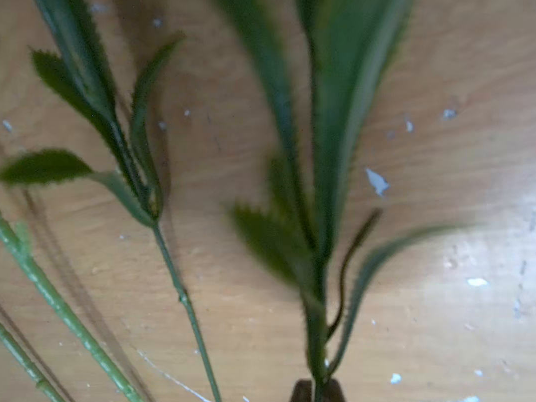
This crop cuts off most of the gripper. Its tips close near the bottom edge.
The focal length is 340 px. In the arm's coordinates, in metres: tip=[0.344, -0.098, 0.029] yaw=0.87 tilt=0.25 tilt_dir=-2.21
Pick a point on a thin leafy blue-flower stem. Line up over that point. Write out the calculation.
Thin leafy blue-flower stem: at (314, 338)
Going straight down, the gripper lands at: (325, 338)
Offset right in the picture ≈ -0.003 m
Offset up in the picture ≈ -0.001 m
Picture right, in the arm's axes = (cos(yaw), sin(yaw)) = (cos(0.87), sin(0.87)) = (0.645, 0.764)
Picture up, in the arm's axes = (-sin(yaw), cos(yaw)) = (-0.764, 0.645)
Move = offset right × picture right + offset up × picture up = -0.003 × (0.645, 0.764) + (-0.001) × (-0.764, 0.645) = (-0.001, -0.003) m
New position = tip + move = (0.344, -0.098) + (-0.001, -0.003) = (0.343, -0.101) m
Distance to move = √((-0.001)² + (-0.003)²) = 0.003 m
Already lined up (within 0.02 m)? 0.003 < 0.02, so yes
